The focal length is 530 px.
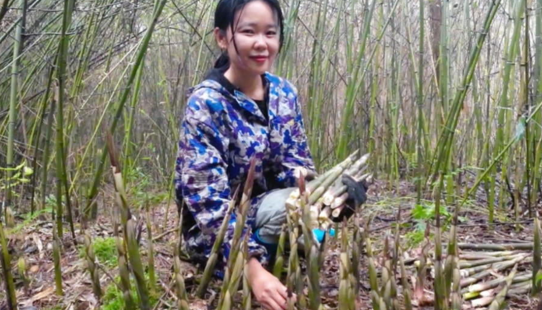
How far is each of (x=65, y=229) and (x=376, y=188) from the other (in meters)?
1.64

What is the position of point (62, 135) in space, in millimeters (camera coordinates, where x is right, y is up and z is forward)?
(-549, 51, 1400)

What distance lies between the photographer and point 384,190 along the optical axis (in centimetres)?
291

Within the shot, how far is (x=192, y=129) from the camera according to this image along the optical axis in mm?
1423

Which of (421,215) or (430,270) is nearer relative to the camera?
(430,270)

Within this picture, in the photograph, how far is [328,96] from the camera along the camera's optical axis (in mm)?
3009

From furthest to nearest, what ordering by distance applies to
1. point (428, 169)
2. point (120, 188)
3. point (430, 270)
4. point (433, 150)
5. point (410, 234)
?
1. point (433, 150)
2. point (428, 169)
3. point (410, 234)
4. point (430, 270)
5. point (120, 188)

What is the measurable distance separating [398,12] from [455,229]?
2.52m

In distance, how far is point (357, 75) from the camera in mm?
2034

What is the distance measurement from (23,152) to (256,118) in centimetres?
195

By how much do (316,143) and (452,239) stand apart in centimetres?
136

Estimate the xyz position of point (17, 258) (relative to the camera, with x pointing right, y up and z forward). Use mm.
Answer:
(-799, -325, 1669)

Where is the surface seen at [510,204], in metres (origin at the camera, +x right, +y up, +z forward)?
(1.05, -0.22, 2.36)

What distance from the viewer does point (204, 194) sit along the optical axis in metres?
1.35

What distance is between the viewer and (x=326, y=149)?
3.32 m

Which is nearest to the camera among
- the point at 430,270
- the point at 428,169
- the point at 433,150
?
the point at 430,270

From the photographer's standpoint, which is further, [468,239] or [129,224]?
[468,239]

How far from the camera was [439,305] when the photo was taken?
1.13m

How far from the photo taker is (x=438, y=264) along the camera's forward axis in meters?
1.11

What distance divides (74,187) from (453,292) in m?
1.54

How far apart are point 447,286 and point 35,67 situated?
1.86 m

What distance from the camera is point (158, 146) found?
13.4ft

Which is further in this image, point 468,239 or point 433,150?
point 433,150
